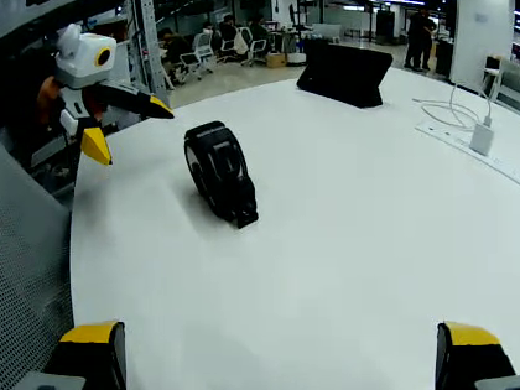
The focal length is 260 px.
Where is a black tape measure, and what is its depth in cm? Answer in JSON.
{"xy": [214, 154], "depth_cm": 23.7}
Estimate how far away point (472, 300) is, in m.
0.17
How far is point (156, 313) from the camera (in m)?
0.19
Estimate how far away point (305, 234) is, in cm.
24.7
